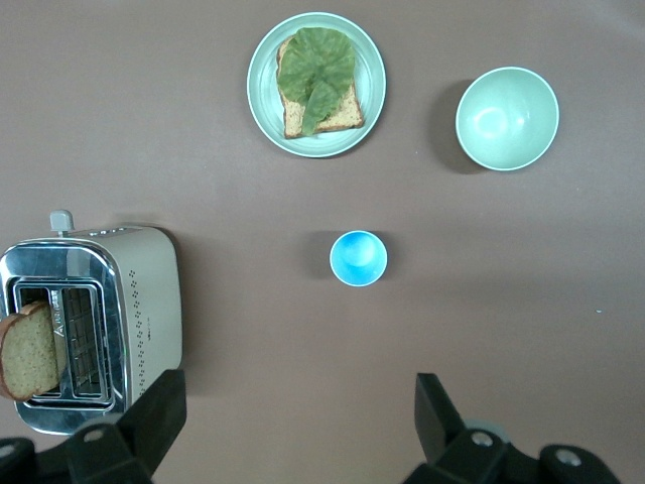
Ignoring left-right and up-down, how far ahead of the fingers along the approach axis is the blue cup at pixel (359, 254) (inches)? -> 17.4
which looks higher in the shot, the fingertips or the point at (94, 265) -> The point at (94, 265).
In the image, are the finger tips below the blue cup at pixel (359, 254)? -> Yes.
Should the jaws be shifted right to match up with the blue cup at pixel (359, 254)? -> Yes.
